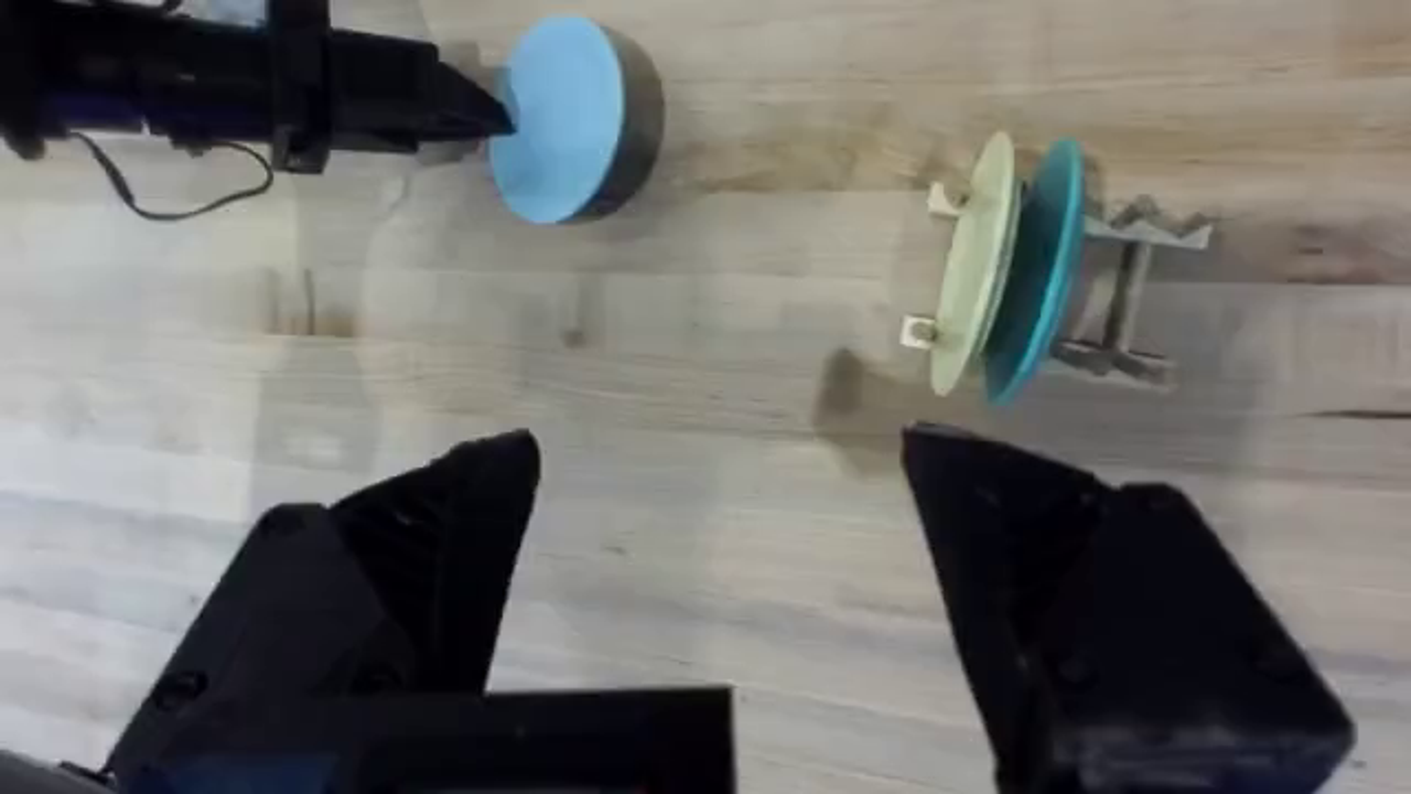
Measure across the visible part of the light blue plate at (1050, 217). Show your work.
Physical size ≈ 10.1 cm
Opposite edges: (1007, 402), (1075, 144)
Apparent size = √((1075 - 1007)² + (402 - 144)²) = 267 px
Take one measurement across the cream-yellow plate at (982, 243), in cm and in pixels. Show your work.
Physical size ≈ 10.4 cm
Opposite edges: (944, 393), (1010, 139)
Apparent size = √((1010 - 944)² + (393 - 139)²) = 262 px
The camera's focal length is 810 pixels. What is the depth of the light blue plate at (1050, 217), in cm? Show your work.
Depth = focal length · physical size / apparent size = 810 · 10.1 / 267 = 30.6 cm
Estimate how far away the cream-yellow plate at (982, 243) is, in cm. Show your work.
Depth = focal length · physical size / apparent size = 810 · 10.4 / 262 = 32.2 cm
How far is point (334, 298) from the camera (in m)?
0.54
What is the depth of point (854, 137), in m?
0.42
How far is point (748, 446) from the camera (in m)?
0.46
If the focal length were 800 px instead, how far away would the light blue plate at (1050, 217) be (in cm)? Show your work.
Depth = focal length · physical size / apparent size = 800 · 10.1 / 267 = 30.3 cm
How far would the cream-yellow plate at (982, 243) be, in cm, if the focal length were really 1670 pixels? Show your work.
Depth = focal length · physical size / apparent size = 1670 · 10.4 / 262 = 66.3 cm
